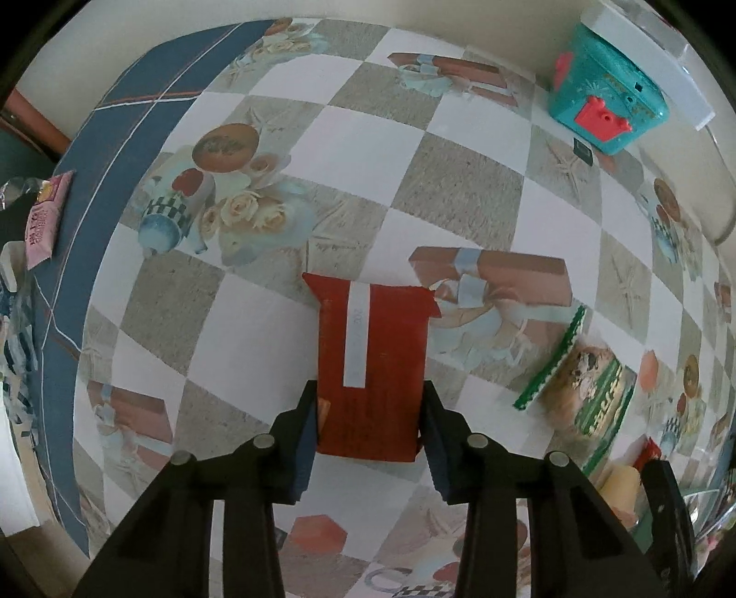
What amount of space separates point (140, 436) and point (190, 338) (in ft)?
0.266

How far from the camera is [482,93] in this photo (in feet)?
0.473

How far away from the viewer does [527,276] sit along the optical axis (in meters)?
0.130

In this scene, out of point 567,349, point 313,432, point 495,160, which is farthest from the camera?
point 495,160

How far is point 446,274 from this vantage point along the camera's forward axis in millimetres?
131

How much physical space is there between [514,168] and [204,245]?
185 mm

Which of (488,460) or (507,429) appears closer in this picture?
(488,460)

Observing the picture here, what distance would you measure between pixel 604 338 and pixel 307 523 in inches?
7.89

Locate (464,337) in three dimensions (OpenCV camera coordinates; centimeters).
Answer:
(4.6, 1.0, 12.8)

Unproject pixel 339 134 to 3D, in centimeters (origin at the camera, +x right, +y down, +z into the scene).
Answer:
(-1.6, -10.6, 13.9)

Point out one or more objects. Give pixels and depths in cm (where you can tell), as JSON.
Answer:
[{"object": "pink packet", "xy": [46, 226]}, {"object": "red snack packet", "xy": [372, 349], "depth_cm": 10.0}]

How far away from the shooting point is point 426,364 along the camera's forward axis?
0.127 meters

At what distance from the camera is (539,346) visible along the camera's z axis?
0.126m

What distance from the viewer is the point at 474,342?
0.127 metres

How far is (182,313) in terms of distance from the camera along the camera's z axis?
13.0 cm

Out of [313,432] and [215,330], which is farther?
[215,330]

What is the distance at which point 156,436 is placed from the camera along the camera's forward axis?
0.402ft

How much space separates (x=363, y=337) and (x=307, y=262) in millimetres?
53
